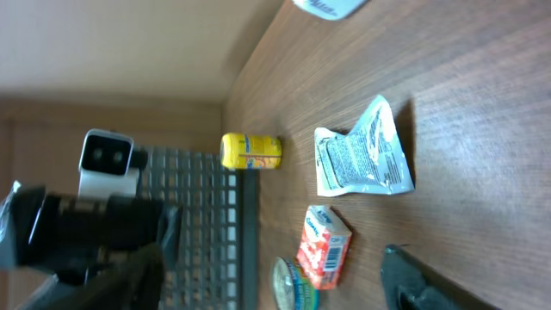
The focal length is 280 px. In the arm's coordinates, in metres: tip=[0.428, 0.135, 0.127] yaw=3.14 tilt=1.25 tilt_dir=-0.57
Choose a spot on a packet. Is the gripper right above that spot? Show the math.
Packet: pixel (325, 232)
Spot straight below the gripper: (521, 232)
Error right in the picture ≈ -0.148 m
Error up in the picture ≈ -0.022 m
Picture right, in the arm's axes = (cos(yaw), sin(yaw)) = (cos(3.14), sin(3.14)) = (-1.000, 0.002)
Picture up, in the arm's axes = (-sin(yaw), cos(yaw)) = (-0.002, -1.000)
Move = error right × picture right + error up × picture up = -0.148 × (-1.000, 0.002) + (-0.022) × (-0.002, -1.000) = (0.148, 0.022) m
Target = tip + move = (0.428, 0.135) + (0.148, 0.022) = (0.576, 0.157) m
Distance to move = √(0.148² + 0.022²) = 0.150 m
Lined up (within 0.02 m)? 0.150 ≥ 0.02, so no
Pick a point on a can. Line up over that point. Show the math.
Can: pixel (250, 151)
Spot straight below the gripper: (521, 232)
Error right in the picture ≈ -0.322 m
Error up in the picture ≈ 0.073 m
Picture right, in the arm's axes = (cos(yaw), sin(yaw)) = (cos(3.14), sin(3.14)) = (-1.000, 0.002)
Picture up, in the arm's axes = (-sin(yaw), cos(yaw)) = (-0.002, -1.000)
Move = error right × picture right + error up × picture up = -0.322 × (-1.000, 0.002) + 0.073 × (-0.002, -1.000) = (0.322, -0.074) m
Target = tip + move = (0.428, 0.135) + (0.322, -0.074) = (0.750, 0.061) m
Distance to move = √(0.322² + (-0.074)²) = 0.330 m
Lined up already (within 0.02 m)? 0.330 ≥ 0.02, so no
